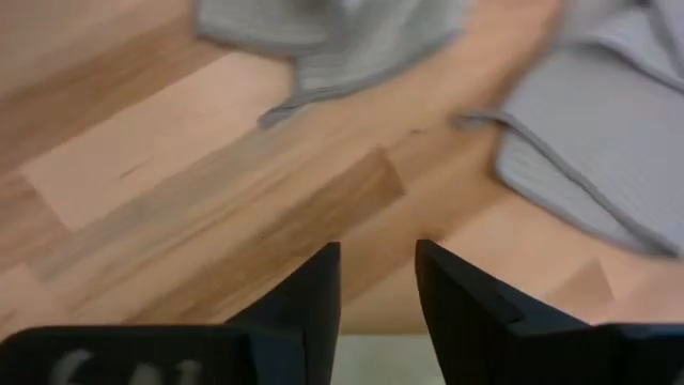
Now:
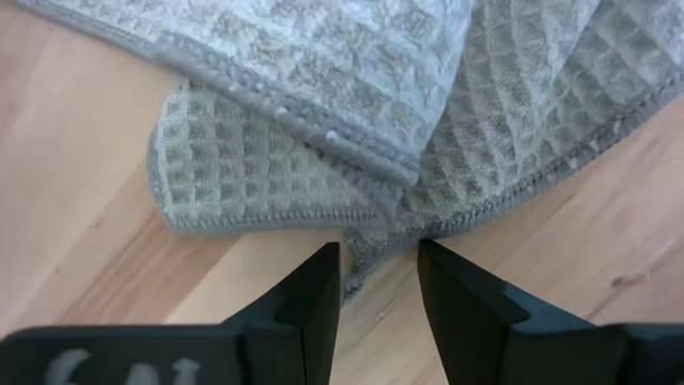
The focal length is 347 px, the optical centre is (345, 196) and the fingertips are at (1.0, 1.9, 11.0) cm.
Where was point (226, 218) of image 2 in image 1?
[235, 34]
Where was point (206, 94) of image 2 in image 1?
out of view
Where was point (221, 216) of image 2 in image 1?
[233, 32]
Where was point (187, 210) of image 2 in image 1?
[216, 20]
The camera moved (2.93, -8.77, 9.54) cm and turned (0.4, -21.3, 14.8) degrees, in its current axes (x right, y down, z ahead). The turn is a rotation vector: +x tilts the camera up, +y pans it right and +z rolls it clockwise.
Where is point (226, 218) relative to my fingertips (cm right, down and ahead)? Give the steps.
In image 1: (235, 34)
Lens distortion: small
With the camera's turn undone = (235, 34) rotated by (-0.4, 21.3, -14.8) degrees = (332, 62)
Shift in y = 62 - 218 = -156 px
Pixels from centre = 62 - 196 = -134 px
Depth = (focal length · move down - pixels from centre · move ahead) / shift = (347 · (-8.77) - (-134) · 9.54) / (-156) = (-3043.19 - (-1278.36)) / (-156) = -1764.83 / (-156) = 11.3 cm
Right of the camera = (x - centre x) · depth / focal length = (226 - 345) · 11.3 / 347 = -3.9 cm
Down from the camera = (y - centre y) · depth / focal length = (218 - 196) · 11.3 / 347 = 0.7 cm
From the fingertips = (right, down, depth) - fingertips = (-3.9, 0.7, 11.3) - (1.0, 1.9, 11.0) = (-4.9, -1.2, 0.3) cm
If I closed now, would that point be between the fingertips? maybe
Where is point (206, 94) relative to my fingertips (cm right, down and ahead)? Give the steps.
In image 1: out of view, so can't triangulate
Depth ≈ 9.7 cm
Right of the camera = (x - centre x) · depth / focal length = (206 - 345) · 9.7 / 347 = -3.9 cm
Down from the camera = (y - centre y) · depth / focal length = (94 - 196) · 9.7 / 347 = -2.9 cm
From the fingertips = (right, down, depth) - fingertips = (-3.9, -2.9, 9.7) - (1.0, 1.9, 11.0) = (-4.9, -4.8, -1.3) cm
If I closed now, would that point be between the fingertips? no
